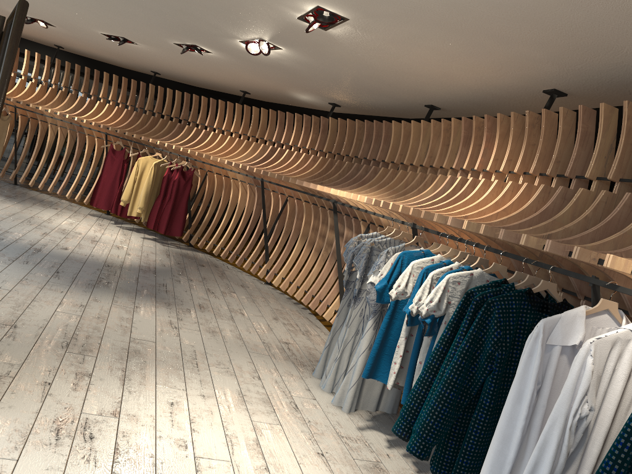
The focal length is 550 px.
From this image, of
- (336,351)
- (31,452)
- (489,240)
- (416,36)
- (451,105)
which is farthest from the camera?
(451,105)

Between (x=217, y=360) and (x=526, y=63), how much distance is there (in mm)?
3188

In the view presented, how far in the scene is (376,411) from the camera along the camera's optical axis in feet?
13.6

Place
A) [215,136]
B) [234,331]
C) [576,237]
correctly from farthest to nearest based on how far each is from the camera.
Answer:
1. [215,136]
2. [234,331]
3. [576,237]

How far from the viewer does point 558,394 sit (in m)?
2.34

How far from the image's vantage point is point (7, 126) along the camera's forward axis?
9898 mm

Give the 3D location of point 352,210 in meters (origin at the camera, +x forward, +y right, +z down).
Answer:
(6.47, 0.43, -0.21)

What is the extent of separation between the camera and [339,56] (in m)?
5.25

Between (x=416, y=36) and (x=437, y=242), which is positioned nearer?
(x=416, y=36)

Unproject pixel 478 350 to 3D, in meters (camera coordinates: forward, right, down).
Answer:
(2.69, 0.79, 0.60)

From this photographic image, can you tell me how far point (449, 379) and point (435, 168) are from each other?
10.9 feet

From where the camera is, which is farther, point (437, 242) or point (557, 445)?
point (437, 242)

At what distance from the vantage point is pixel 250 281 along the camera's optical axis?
7.73 meters

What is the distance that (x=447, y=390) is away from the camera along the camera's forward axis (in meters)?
2.63

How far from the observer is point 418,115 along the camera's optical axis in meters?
6.95

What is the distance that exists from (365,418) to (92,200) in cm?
702

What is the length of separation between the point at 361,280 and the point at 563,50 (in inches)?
81.8

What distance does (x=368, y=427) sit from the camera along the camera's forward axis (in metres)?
3.80

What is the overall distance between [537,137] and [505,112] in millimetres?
1435

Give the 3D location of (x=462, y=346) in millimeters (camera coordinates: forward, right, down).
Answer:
(2654, 711, 577)

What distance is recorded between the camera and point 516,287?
2.80 m

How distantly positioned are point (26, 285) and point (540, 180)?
4265mm

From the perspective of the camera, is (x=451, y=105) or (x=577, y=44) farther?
(x=451, y=105)
